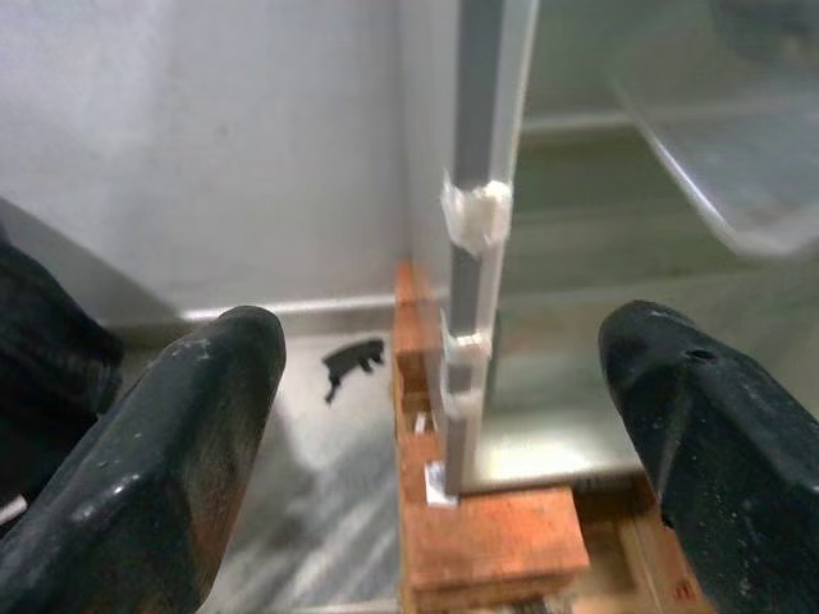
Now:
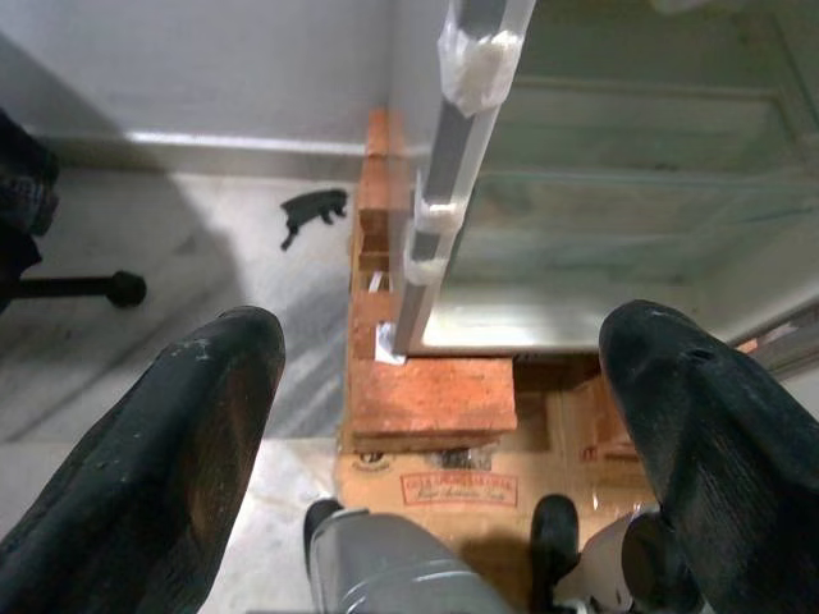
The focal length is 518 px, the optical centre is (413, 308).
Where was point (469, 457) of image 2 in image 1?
[544, 606]
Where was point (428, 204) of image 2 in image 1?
[454, 339]
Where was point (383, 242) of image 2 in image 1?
[422, 383]
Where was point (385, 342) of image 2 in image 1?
[436, 483]
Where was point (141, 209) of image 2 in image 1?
hidden
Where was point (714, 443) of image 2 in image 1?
on the gripper
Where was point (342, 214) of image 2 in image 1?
[380, 361]
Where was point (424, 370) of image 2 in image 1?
[479, 508]
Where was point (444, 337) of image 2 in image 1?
[495, 470]
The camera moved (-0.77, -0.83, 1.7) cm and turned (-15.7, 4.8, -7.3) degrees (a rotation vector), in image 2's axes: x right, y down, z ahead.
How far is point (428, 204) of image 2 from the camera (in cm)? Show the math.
Match in image 1: (454, 339)
Lens distortion: small
Corrected for the turn = (454, 339) rotated by (15.7, -4.8, 7.3) degrees = (416, 198)
Disparity in x = 416 - 428 = -12 px
Pixels from centre = 416 - 413 = 3 px
Depth = (focal length · move right - pixels from centre · move ahead) / disparity = (518 · (-0.77) - 3 · 1.7) / (-12) = (-398.86 - 5.1) / (-12) = -403.96 / (-12) = 33.7 cm
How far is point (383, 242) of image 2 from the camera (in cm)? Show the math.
Match in image 1: (422, 383)
Lens distortion: small
Corrected for the turn = (422, 383) rotated by (15.7, -4.8, 7.3) degrees = (378, 238)
Disparity in x = 378 - 383 = -5 px, too small to triangulate
Depth ≈ 78.3 cm
